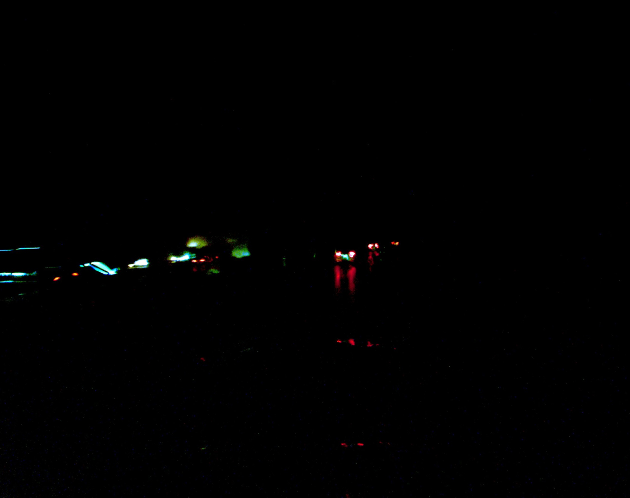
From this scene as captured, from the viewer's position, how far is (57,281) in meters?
14.1

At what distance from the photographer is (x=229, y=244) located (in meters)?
10.5

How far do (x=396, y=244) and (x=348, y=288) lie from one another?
54344 mm

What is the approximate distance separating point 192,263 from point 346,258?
2897 cm

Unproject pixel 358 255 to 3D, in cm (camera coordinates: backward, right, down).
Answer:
(-1948, 326, 69)

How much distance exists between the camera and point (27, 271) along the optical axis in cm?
2550

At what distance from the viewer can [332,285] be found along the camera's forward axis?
9710 mm

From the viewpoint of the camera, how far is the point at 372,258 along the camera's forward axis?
44041 millimetres

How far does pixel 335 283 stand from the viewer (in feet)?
31.9

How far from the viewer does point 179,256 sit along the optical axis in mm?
9947

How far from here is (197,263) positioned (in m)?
37.8

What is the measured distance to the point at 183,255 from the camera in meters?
9.94

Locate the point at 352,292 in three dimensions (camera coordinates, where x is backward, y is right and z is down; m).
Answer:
(-8.20, 1.14, 1.53)

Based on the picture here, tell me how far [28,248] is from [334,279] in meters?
36.0

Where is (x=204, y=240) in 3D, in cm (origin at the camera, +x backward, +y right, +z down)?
(-1021, -497, -32)
